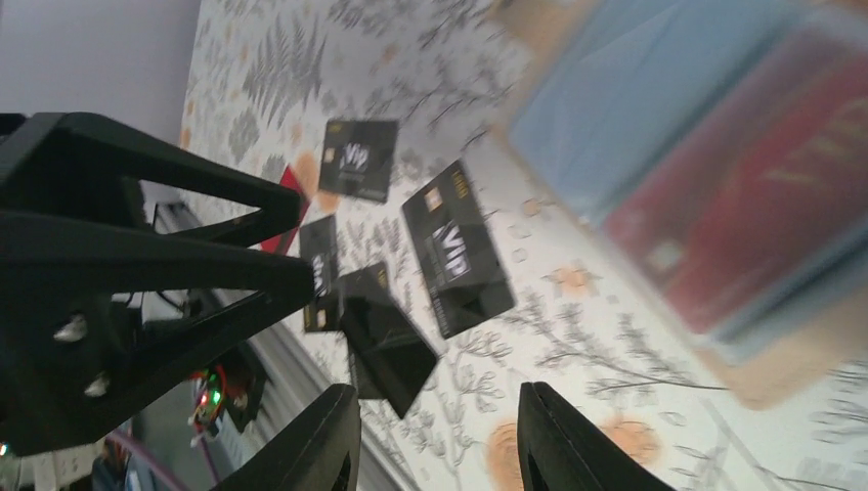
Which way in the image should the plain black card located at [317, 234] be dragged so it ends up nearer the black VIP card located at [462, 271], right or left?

right

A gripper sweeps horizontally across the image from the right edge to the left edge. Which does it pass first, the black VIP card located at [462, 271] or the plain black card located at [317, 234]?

the black VIP card

